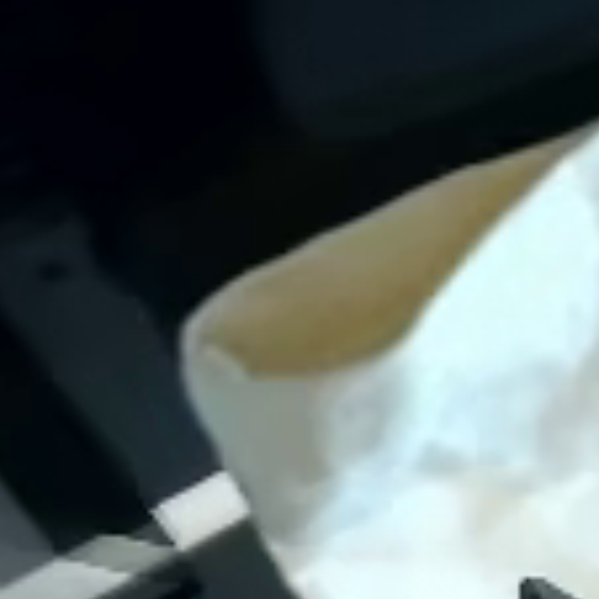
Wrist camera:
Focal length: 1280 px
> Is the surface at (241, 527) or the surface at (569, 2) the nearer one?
The surface at (569, 2)
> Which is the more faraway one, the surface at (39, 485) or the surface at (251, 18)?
The surface at (39, 485)
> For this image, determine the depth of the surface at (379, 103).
14.3 centimetres
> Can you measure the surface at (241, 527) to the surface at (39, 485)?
3.0 centimetres
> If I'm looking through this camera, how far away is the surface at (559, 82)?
15.0 centimetres
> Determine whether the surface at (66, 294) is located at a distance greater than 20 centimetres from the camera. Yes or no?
No
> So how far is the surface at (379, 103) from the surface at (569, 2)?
2.5 centimetres
